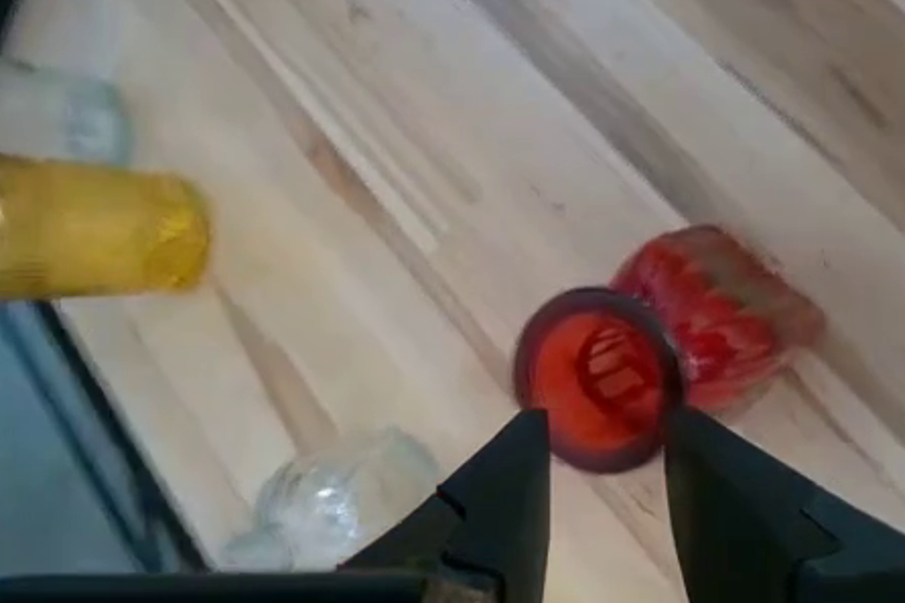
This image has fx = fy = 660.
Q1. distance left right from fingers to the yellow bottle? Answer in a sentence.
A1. Measured left/right from the fingertips, the yellow bottle sits 22.8 cm left.

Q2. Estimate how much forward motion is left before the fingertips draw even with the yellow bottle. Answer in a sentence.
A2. Looking down the gripper's axis, the fingertips are behind the yellow bottle by 17.2 cm.

